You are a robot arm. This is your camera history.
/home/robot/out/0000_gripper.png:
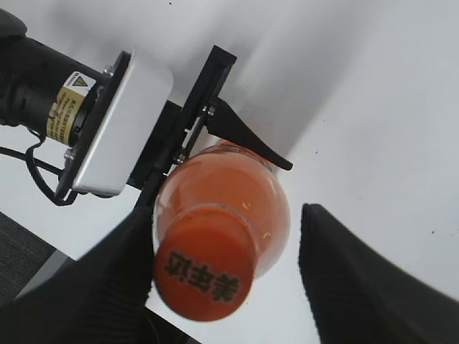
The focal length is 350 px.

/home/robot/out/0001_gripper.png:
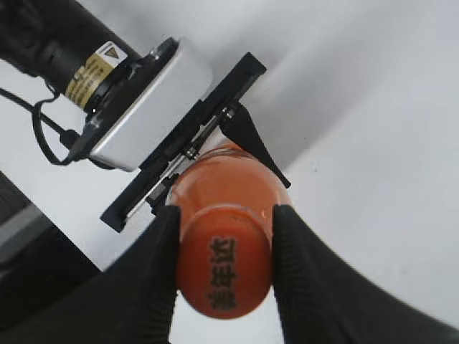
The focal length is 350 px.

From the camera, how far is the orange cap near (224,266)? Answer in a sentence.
The range from the camera to the orange cap near (224,266) is 104 mm.
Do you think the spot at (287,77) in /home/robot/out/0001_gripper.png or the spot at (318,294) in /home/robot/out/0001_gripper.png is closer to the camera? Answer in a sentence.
Comparing how far the spot at (287,77) in /home/robot/out/0001_gripper.png and the spot at (318,294) in /home/robot/out/0001_gripper.png are from the camera, the nearer is the spot at (318,294) in /home/robot/out/0001_gripper.png.
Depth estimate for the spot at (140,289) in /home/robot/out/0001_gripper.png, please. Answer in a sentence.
Relative to the camera, the spot at (140,289) in /home/robot/out/0001_gripper.png sits at a depth of 73 mm.
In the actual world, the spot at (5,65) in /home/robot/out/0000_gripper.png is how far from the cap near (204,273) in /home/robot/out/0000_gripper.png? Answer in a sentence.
The straight-line distance between the spot at (5,65) in /home/robot/out/0000_gripper.png and the cap near (204,273) in /home/robot/out/0000_gripper.png is 196 mm.
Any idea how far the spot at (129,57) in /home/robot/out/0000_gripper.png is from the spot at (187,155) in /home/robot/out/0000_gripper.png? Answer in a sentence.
The distance of the spot at (129,57) in /home/robot/out/0000_gripper.png from the spot at (187,155) in /home/robot/out/0000_gripper.png is about 86 mm.
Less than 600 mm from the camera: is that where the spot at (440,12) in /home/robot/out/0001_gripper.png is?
Yes
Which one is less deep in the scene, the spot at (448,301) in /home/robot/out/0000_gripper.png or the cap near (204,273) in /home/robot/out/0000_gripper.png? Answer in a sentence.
Between the spot at (448,301) in /home/robot/out/0000_gripper.png and the cap near (204,273) in /home/robot/out/0000_gripper.png, the one that comes first in depth is the spot at (448,301) in /home/robot/out/0000_gripper.png.
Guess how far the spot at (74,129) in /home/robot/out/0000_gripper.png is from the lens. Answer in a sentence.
The spot at (74,129) in /home/robot/out/0000_gripper.png is at a depth of 232 mm.
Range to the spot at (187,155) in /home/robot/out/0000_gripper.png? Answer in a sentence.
Looking through the camera, the spot at (187,155) in /home/robot/out/0000_gripper.png is about 241 mm away.
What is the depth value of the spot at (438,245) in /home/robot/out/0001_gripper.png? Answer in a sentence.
The estimated depth of the spot at (438,245) in /home/robot/out/0001_gripper.png from the camera is 341 mm.
